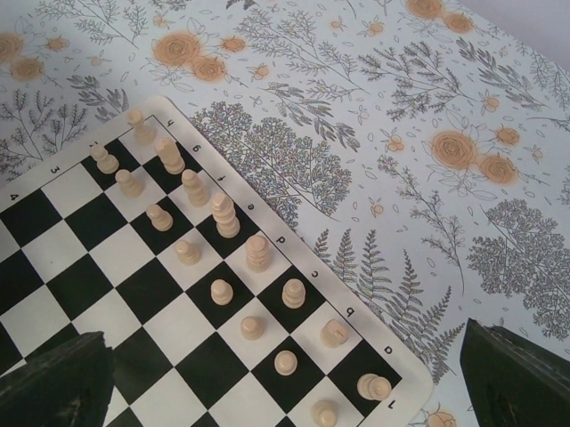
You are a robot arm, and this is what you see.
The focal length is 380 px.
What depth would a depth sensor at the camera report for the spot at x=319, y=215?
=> 12.2 inches.
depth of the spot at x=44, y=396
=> 2.8 inches.
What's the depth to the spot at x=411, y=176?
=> 12.9 inches.
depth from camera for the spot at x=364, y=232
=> 12.0 inches.
